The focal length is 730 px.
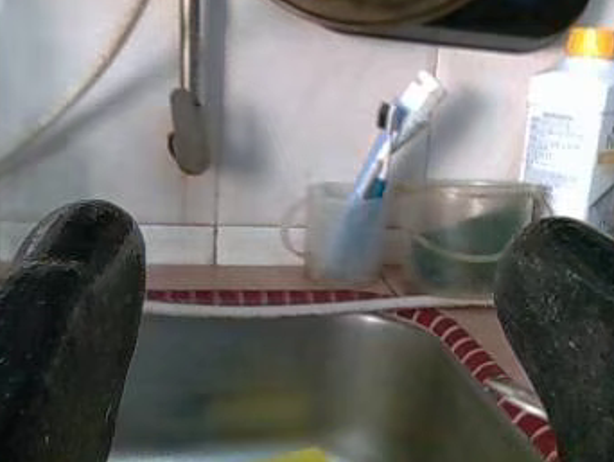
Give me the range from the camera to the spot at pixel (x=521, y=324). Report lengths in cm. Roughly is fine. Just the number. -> 10
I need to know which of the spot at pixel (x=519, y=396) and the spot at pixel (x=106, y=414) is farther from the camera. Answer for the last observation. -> spot at pixel (x=519, y=396)
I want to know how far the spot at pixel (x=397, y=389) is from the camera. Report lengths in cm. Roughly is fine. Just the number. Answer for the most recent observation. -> 60
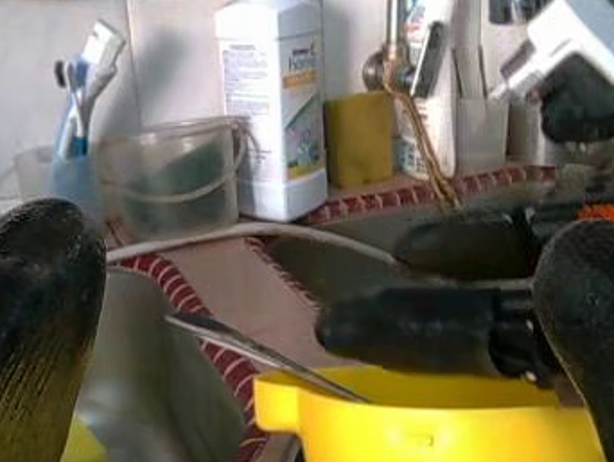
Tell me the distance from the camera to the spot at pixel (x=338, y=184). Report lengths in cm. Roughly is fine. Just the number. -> 75
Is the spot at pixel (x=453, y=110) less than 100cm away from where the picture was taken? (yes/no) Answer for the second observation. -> yes
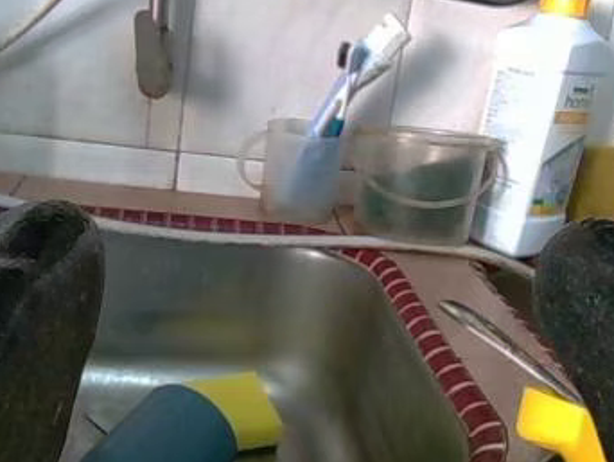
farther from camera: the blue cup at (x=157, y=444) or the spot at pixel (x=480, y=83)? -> spot at pixel (x=480, y=83)
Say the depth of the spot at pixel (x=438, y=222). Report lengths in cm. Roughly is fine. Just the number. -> 60
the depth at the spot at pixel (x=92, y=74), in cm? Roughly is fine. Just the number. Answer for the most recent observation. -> 63
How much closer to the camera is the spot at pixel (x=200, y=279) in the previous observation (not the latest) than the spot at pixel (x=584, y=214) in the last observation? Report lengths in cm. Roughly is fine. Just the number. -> 16
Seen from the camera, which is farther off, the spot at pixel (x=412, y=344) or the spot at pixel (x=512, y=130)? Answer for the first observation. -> spot at pixel (x=512, y=130)
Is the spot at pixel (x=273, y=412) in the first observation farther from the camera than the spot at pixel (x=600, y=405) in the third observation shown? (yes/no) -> yes
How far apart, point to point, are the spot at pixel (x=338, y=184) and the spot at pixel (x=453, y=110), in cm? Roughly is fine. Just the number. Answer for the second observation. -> 14
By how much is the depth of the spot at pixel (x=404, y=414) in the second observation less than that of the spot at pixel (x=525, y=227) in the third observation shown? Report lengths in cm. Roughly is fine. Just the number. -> 40
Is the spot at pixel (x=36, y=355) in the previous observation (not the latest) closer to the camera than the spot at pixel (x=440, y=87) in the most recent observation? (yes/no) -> yes
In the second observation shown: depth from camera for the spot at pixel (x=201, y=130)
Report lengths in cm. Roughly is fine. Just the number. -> 59
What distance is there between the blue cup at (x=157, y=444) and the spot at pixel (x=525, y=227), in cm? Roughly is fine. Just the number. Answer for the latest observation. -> 36
